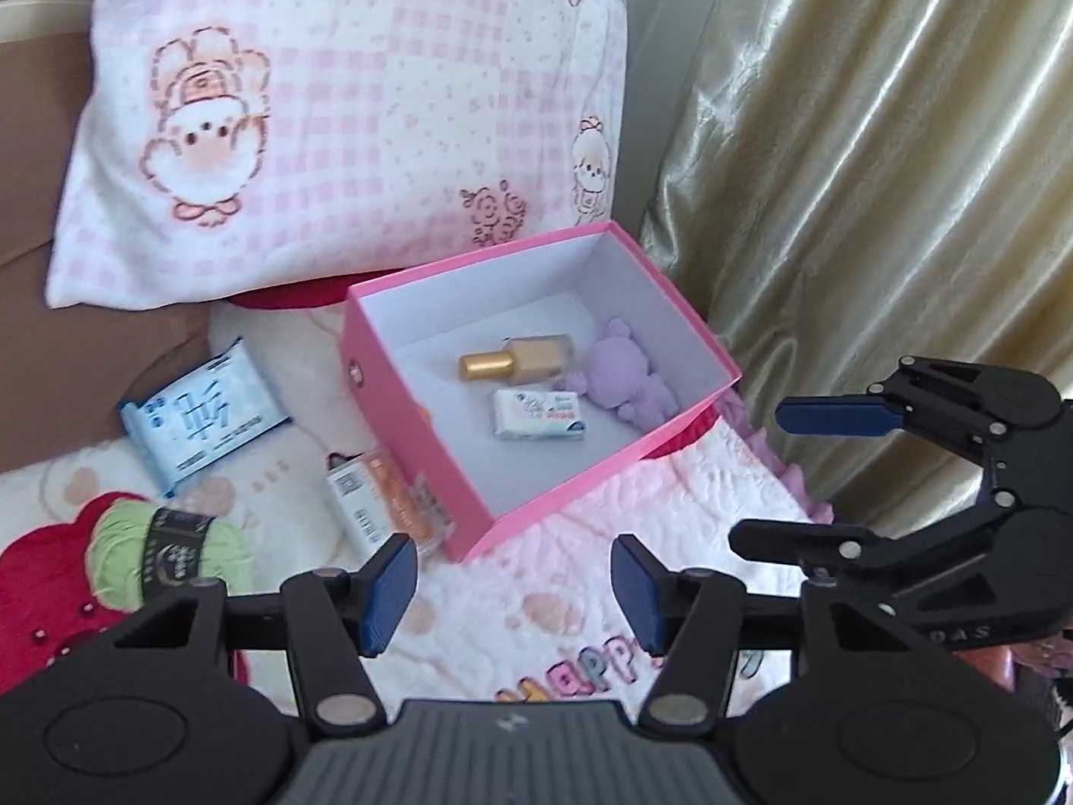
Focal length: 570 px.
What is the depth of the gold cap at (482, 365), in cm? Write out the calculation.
Physical size: about 5.1 cm
Opposite edges: (459, 368), (514, 363)
Size in the image = sqrt((514 - 459)^2 + (368 - 363)^2) = 55 px
Depth = focal length * physical size / size in the image = 570 * 5.1 / 55 = 52.9 cm
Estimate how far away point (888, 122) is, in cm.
56.8
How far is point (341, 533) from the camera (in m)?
0.418
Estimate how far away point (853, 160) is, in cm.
62.7
